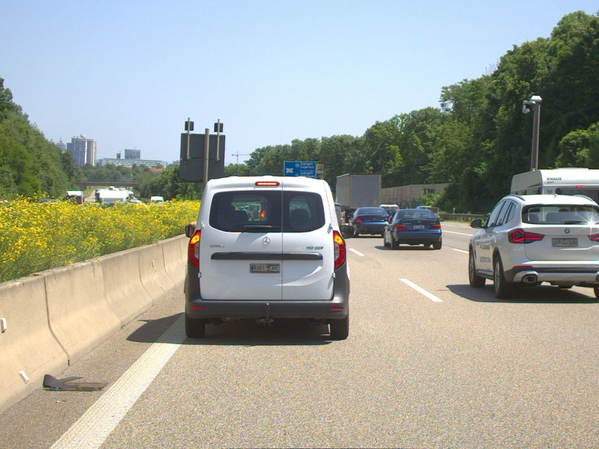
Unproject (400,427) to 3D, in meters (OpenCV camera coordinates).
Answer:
(0.69, 1.37, 8.71)

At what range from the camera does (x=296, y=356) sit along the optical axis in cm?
1264

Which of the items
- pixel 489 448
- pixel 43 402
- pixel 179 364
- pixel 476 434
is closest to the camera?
pixel 489 448

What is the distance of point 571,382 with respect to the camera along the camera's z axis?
10889 millimetres

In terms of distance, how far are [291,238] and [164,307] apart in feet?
17.7

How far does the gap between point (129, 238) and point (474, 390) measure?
7.67 metres

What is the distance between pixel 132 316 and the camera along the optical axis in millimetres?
15429

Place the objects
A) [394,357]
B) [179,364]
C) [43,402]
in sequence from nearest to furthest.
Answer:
[43,402]
[179,364]
[394,357]

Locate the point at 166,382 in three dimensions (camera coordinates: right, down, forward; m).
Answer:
(-1.11, 1.31, 10.72)

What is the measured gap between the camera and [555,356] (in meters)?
12.9

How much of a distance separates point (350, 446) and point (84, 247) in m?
7.31

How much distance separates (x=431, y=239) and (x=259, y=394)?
105 ft

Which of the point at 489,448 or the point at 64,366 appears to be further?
the point at 64,366

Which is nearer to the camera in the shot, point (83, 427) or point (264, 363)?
point (83, 427)

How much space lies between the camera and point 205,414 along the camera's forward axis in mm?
9150

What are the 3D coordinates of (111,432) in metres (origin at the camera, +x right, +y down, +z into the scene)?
(-1.22, 1.35, 8.39)

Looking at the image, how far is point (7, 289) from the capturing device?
985 cm

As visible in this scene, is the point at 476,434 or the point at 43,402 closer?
the point at 476,434

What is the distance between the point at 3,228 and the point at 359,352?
4.22m

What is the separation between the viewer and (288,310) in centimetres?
1307

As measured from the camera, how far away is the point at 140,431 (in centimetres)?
849

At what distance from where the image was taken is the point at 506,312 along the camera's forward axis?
17.9 metres

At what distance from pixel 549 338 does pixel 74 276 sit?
214 inches
